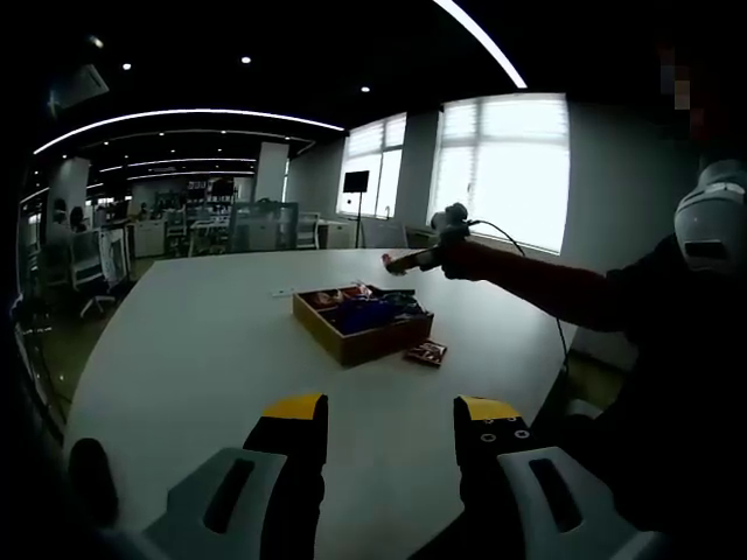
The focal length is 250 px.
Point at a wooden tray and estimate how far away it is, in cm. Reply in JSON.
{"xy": [362, 324], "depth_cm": 37.5}
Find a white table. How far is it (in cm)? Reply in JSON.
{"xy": [199, 338], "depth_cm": 32.3}
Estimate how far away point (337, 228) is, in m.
3.48
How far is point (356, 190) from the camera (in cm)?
357.7
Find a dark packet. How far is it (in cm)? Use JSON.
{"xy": [426, 352], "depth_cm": 39.6}
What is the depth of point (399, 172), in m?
3.32
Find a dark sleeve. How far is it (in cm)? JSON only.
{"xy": [549, 289], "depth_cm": 34.7}
